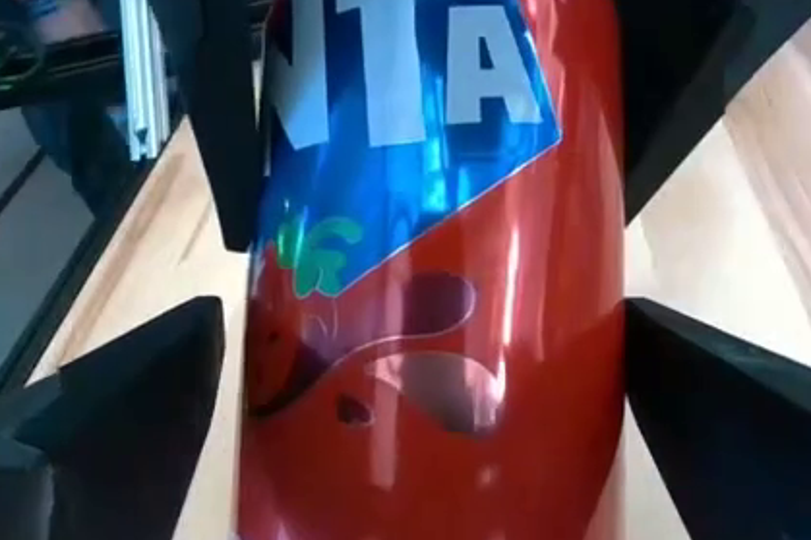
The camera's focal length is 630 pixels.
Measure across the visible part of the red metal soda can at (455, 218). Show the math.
Actual span ≈ 5.4 cm
Opposite edges: (262, 210), (621, 225)
Span in pixels = √((621 - 262)² + (225 - 210)²) = 359 px
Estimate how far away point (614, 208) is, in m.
0.095
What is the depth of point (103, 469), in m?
0.068
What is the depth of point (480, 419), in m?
0.081
